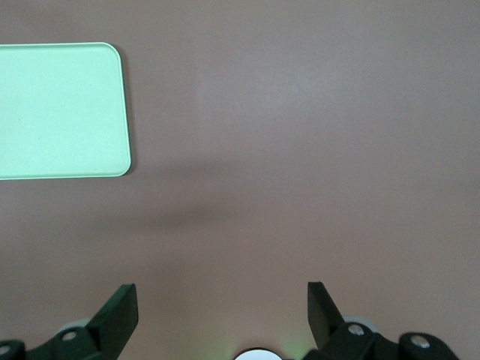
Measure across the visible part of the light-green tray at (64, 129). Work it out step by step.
Physical size ~ 26.8 cm
Edges: (61, 43), (65, 177)
Size in pixels = sqrt((65 - 61)**2 + (177 - 43)**2) = 134 px
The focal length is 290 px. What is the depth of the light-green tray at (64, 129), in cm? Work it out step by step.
Distance = focal length * physical size / size in pixels = 290 * 26.8 / 134 = 58.0 cm
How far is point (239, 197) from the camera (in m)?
0.634
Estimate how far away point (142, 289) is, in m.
0.678
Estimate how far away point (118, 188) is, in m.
0.629
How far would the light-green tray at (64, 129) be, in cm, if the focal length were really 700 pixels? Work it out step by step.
Distance = focal length * physical size / size in pixels = 700 * 26.8 / 134 = 140.0 cm
